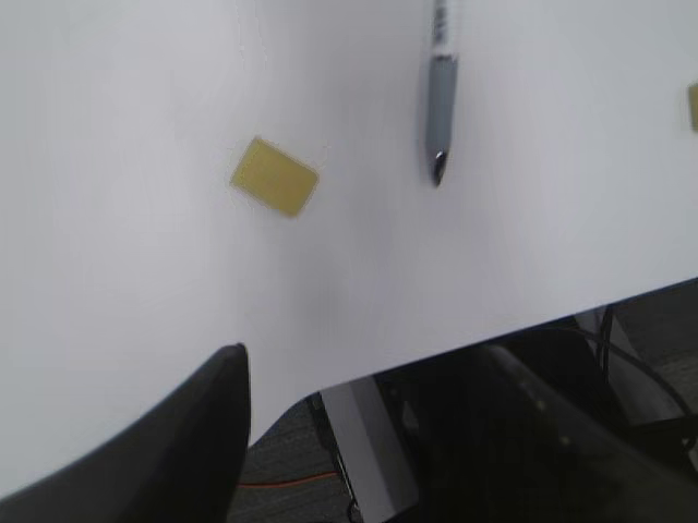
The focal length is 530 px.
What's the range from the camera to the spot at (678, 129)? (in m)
About 0.252 meters.
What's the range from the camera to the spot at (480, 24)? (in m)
About 0.224 meters.
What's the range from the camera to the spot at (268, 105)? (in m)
About 0.225 meters.
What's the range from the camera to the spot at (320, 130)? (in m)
About 0.231 meters.
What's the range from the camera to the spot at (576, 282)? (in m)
About 0.275 meters.
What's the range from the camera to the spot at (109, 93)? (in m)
About 0.216 meters.
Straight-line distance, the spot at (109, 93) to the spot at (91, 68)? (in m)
About 0.011 meters.
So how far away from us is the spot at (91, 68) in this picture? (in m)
About 0.212 meters.
